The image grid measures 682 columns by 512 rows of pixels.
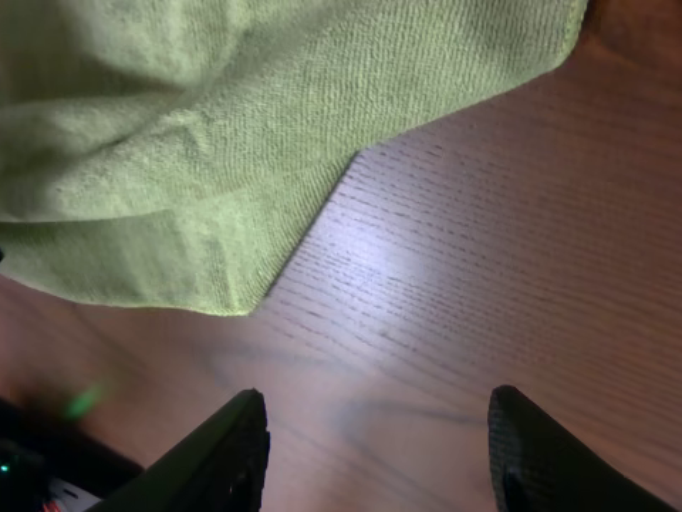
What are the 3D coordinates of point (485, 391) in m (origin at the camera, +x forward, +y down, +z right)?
(0.228, 0.068, 0.073)

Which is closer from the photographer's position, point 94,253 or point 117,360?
point 94,253

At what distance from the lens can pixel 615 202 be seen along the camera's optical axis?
16.9cm

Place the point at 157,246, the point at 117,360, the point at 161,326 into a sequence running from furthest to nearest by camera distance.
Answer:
the point at 117,360, the point at 161,326, the point at 157,246

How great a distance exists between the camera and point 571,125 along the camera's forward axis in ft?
0.538

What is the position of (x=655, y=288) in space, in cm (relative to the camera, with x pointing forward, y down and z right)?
(17.7, 1.3, 12.7)

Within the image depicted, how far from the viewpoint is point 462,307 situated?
0.212 m

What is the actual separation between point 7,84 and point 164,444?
25.6 cm

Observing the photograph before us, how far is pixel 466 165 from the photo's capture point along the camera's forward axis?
18.4 centimetres

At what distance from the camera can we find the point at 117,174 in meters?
0.207

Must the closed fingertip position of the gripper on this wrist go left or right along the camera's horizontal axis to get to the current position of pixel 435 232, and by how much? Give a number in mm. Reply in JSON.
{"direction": "right", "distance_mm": 36}

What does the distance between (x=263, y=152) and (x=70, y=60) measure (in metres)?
0.121

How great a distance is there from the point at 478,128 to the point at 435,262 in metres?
0.062

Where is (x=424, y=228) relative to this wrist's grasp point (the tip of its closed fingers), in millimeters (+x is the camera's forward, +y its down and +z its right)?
(108, -47, 31)

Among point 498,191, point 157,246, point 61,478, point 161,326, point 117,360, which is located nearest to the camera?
point 498,191

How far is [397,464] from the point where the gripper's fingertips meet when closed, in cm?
20.1

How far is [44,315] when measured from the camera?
1.098ft

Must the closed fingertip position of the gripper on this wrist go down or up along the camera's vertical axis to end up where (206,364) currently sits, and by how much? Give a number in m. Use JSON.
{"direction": "down", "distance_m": 0.034}

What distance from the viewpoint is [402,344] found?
0.768 ft

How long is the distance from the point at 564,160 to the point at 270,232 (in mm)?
134

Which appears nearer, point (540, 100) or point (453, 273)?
point (540, 100)

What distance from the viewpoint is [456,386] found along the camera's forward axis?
233 millimetres

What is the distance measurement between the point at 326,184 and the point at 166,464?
0.502ft

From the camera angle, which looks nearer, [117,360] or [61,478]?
[117,360]

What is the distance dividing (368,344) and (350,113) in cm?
12.2

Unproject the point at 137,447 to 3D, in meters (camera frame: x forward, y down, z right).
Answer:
(0.368, 0.149, -0.158)

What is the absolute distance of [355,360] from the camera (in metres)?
0.250
